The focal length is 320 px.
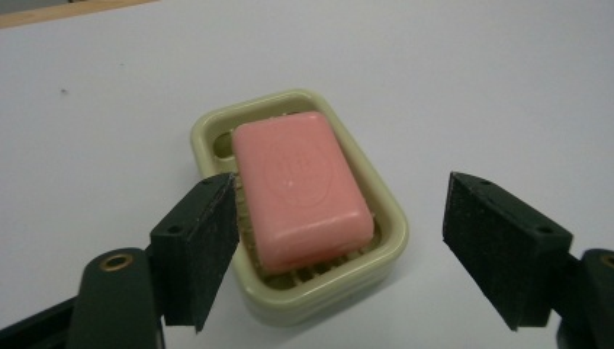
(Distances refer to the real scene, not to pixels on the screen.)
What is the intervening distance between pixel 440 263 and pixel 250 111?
0.141m

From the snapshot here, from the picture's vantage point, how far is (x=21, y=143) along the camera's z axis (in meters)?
0.207

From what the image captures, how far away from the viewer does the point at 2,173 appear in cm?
19.4

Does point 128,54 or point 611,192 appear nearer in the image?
point 611,192

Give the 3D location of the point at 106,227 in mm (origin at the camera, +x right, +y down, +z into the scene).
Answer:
(-113, 30, 178)

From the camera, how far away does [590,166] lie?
217 millimetres

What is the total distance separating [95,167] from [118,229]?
1.97 inches

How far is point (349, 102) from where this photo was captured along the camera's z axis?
24.3cm

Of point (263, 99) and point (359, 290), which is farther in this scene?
point (263, 99)

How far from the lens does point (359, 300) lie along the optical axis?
162mm

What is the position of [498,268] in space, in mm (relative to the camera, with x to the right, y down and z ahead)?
(47, 23, 77)

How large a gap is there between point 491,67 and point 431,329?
23.1 centimetres

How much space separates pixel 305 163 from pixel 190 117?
11.6cm

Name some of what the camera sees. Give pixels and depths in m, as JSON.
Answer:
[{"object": "soap", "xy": [302, 186], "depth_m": 0.147}, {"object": "dish", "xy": [392, 224], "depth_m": 0.154}]

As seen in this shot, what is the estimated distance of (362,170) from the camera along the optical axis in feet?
0.552

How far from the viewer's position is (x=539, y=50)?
293 mm

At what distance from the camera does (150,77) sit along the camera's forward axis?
249 millimetres

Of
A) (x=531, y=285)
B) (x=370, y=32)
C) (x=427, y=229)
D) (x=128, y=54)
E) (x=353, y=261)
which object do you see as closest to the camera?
(x=531, y=285)
